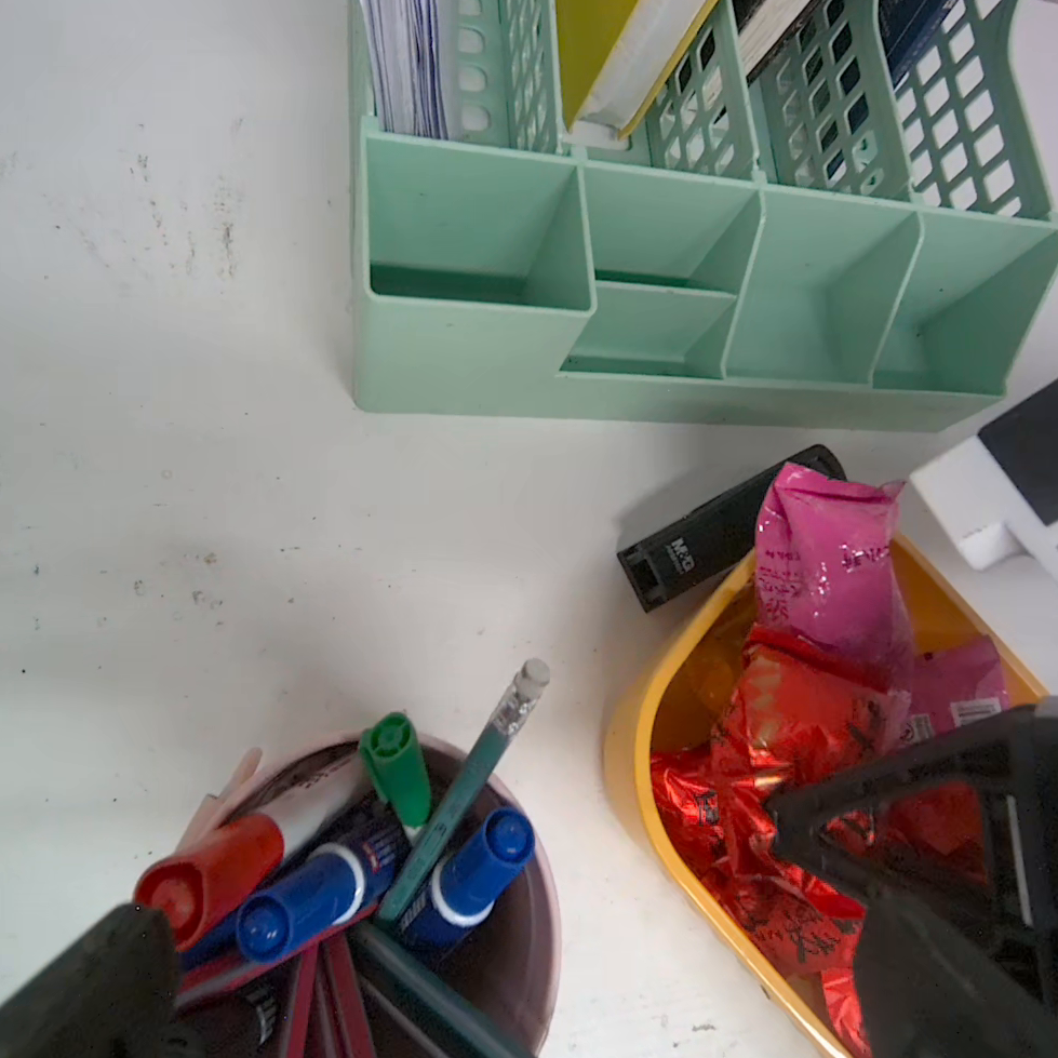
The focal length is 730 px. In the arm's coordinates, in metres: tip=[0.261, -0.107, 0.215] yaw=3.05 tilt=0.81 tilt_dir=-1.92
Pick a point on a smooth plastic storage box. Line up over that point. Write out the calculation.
Smooth plastic storage box: pixel (795, 267)
Spot straight below the gripper: (417, 846)
Gap right in the picture ≈ 0.182 m
Gap up in the picture ≈ 0.238 m
Picture right, in the arm's axes = (cos(yaw), sin(yaw)) = (cos(3.05), sin(3.05)) = (-0.996, 0.091)
Picture up, in the arm's axes = (-sin(yaw), cos(yaw)) = (-0.091, -0.996)
Move = gap right × picture right + gap up × picture up = 0.182 × (-0.996, 0.091) + 0.238 × (-0.091, -0.996) = (-0.203, -0.220) m
Target = tip + move = (0.261, -0.107) + (-0.203, -0.220) = (0.058, -0.327) m
Length of the move = √((-0.203)² + (-0.220)²) = 0.299 m
Lined up before moving (within 0.02 m)? 0.299 ≥ 0.02, so no
